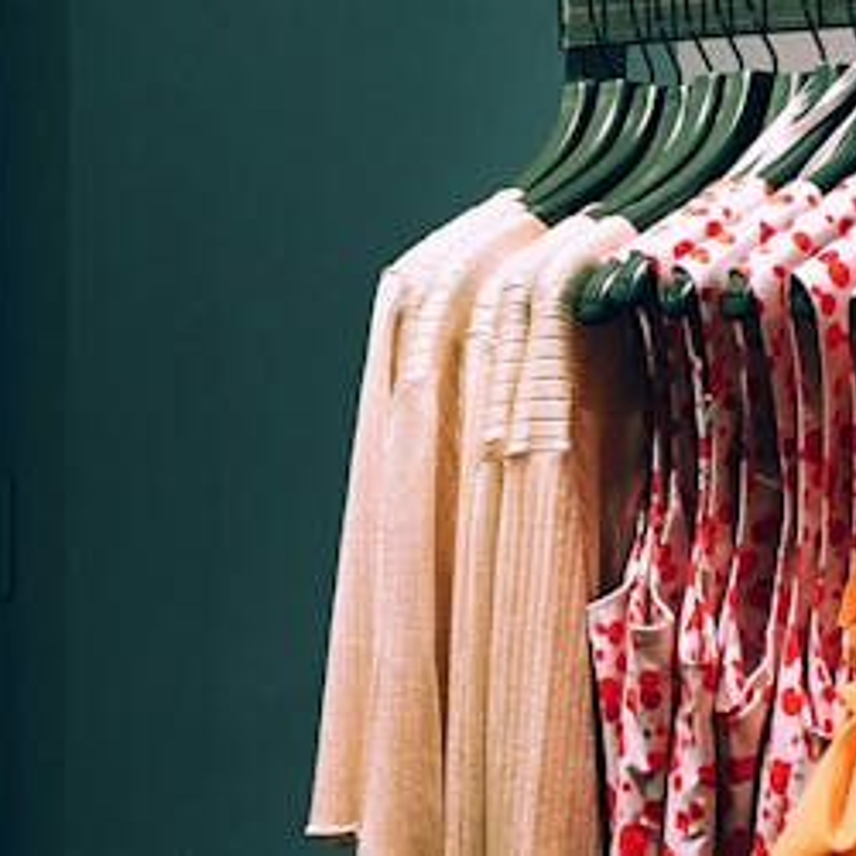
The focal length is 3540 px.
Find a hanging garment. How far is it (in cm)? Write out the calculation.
Position in the image: (364, 542)
Edges: (316, 830), (439, 227)
Apparent size = √((439 − 316)² + (830 − 227)²) = 615 px
Actual size ≈ 55.5 cm
Depth = focal length × actual size / apparent size = 3540 × 55.5 / 615 = 319.5 cm
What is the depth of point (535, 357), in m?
2.996
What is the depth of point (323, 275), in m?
4.004
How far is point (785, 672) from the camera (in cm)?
292.0
